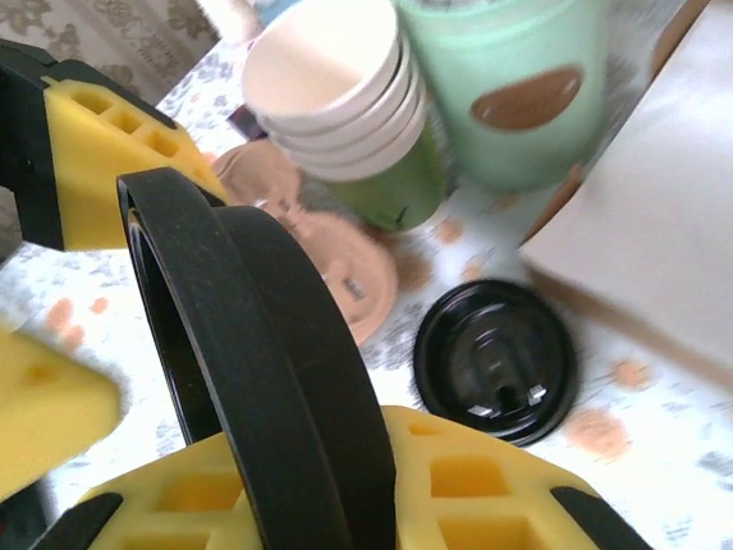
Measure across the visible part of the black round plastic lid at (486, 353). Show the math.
Real size: about 8.8 cm
Edge pixels: (419, 328), (577, 387)
Apparent size = sqrt((577 - 419)^2 + (387 - 328)^2) = 169 px
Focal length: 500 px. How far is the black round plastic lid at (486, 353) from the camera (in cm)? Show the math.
Distance = focal length * real size / apparent size = 500 * 8.8 / 169 = 26.0 cm
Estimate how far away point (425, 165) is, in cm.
30.1
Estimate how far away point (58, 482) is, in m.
0.40
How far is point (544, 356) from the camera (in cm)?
25.2
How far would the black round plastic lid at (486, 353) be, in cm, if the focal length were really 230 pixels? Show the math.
Distance = focal length * real size / apparent size = 230 * 8.8 / 169 = 12.0 cm
